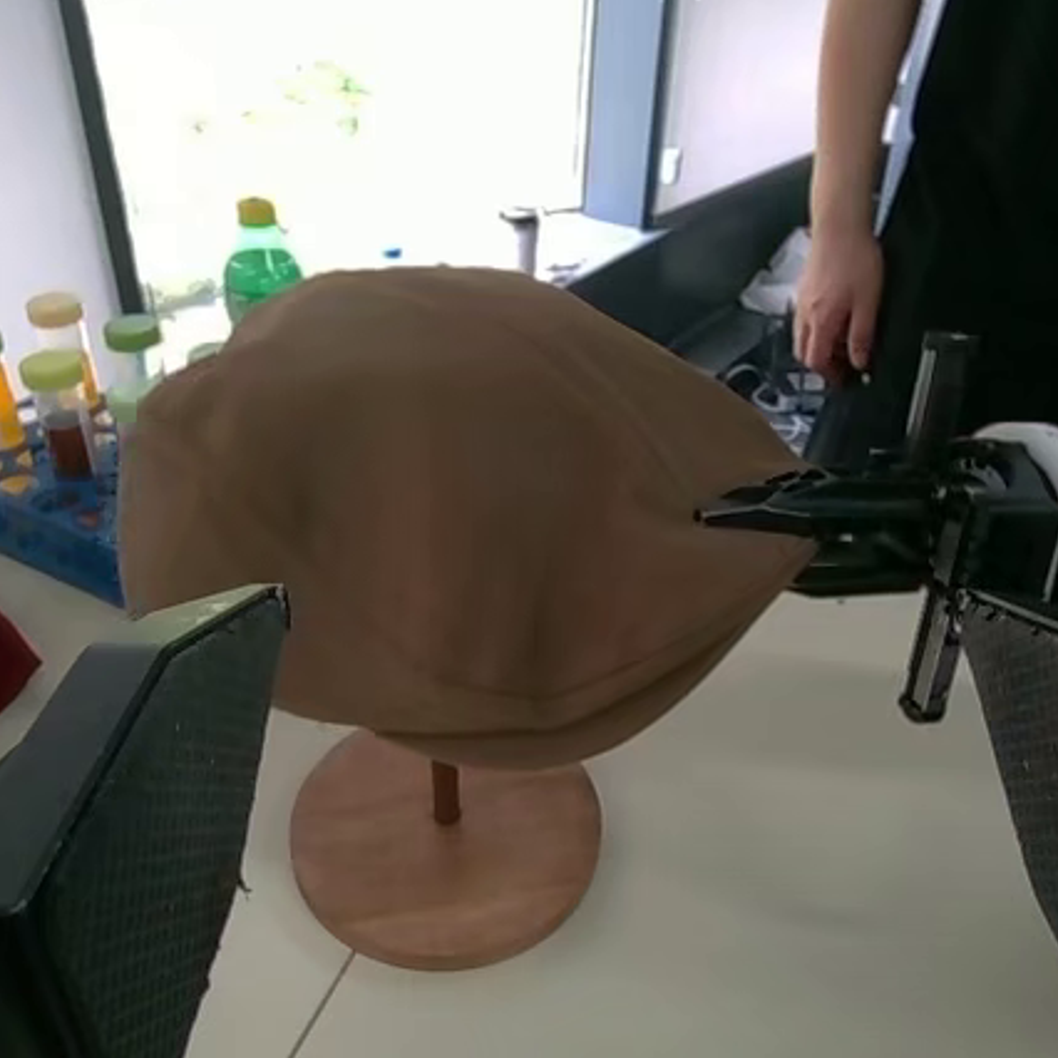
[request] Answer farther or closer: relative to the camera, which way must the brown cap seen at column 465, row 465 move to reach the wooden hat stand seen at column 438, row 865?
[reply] farther
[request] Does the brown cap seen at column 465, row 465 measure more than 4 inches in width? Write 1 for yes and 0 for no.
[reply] 1
